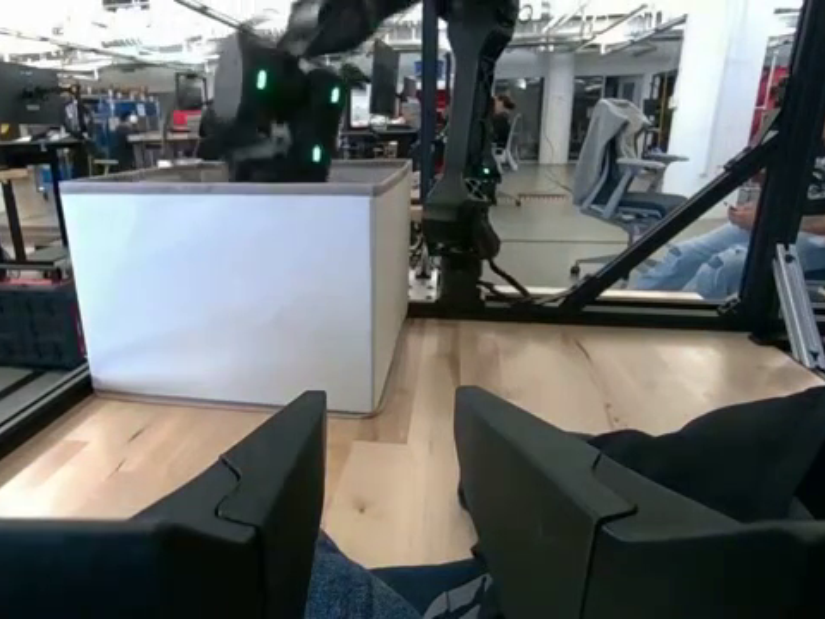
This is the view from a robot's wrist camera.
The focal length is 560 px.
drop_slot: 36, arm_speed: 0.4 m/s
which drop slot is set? The drop slot is set to 36.
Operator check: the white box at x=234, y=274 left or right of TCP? left
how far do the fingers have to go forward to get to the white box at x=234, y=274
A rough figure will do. 0.37 meters
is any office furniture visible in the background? yes, there is
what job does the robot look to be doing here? looks like handling or sorting clothes
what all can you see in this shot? There's a white bin, black robot arms, dark and denim fabric on a wooden tabletop, and office chairs and desks in the background.
